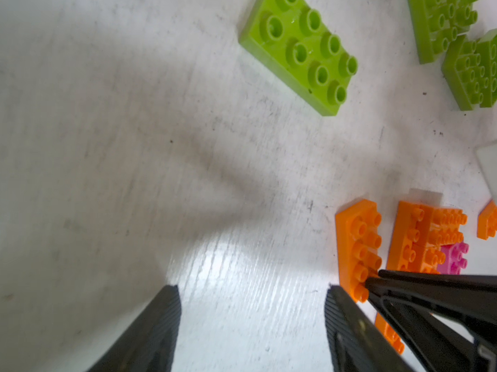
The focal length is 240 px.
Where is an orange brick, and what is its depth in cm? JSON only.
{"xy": [358, 240], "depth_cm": 15.7}
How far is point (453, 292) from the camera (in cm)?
13.2
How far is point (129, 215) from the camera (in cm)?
9.0
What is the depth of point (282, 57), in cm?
10.4
